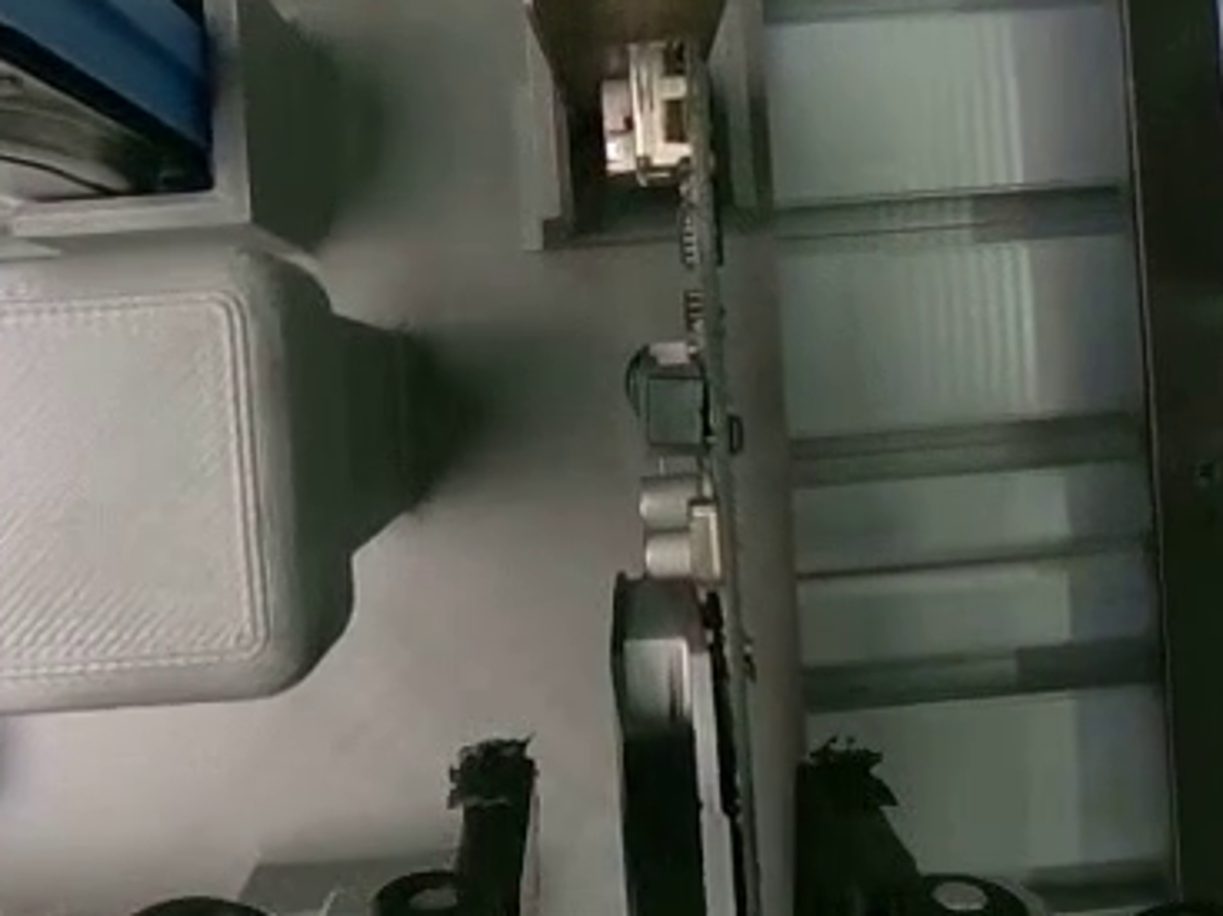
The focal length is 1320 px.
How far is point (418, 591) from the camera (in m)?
0.22
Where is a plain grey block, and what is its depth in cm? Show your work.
Location: (81, 477)
Edge pixels: (116, 250), (145, 702)
Size in pixels = √((145 − 116)² + (702 − 250)²) = 453 px
True size ≈ 2.8 cm
Depth = focal length × true size ÷ size in pixels = 1320 × 2.8 ÷ 453 = 8.2 cm
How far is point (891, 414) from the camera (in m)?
0.23
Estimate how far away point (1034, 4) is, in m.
0.22
